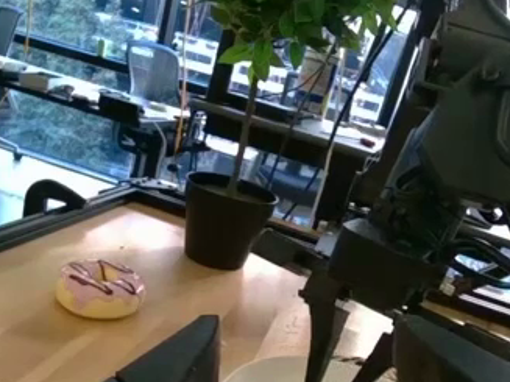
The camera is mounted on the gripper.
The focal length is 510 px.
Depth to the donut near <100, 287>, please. 17.0 inches
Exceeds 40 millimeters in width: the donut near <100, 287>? yes
